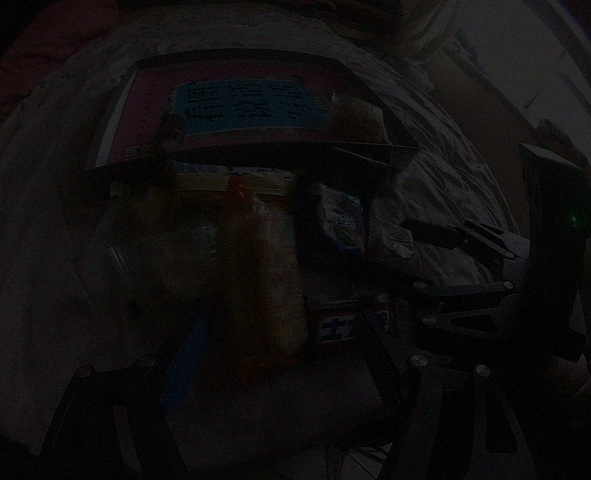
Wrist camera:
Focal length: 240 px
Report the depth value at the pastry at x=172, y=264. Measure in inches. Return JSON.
{"estimate_in": 4.1}
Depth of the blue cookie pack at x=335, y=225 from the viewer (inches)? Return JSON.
{"estimate_in": 6.0}
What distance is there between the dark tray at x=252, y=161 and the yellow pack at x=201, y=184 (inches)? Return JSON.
{"estimate_in": 1.9}
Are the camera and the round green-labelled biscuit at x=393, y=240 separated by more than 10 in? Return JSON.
{"estimate": false}
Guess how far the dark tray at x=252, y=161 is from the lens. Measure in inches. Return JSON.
{"estimate_in": 6.3}
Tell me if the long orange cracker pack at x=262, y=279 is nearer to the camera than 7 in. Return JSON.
{"estimate": true}
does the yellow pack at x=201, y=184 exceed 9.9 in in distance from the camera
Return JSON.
{"estimate": false}
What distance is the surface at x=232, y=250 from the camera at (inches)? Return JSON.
{"estimate_in": 4.4}
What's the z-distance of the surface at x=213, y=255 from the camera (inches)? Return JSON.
{"estimate_in": 4.4}
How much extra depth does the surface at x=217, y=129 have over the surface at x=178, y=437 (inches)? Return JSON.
{"estimate_in": 4.1}
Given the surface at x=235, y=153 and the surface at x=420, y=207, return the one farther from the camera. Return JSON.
{"estimate": "surface at x=420, y=207"}
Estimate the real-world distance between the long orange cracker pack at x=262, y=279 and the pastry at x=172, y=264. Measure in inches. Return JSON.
{"estimate_in": 1.8}
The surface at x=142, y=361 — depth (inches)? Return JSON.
{"estimate_in": 2.5}
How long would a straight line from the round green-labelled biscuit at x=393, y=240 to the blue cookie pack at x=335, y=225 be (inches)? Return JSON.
{"estimate_in": 2.0}
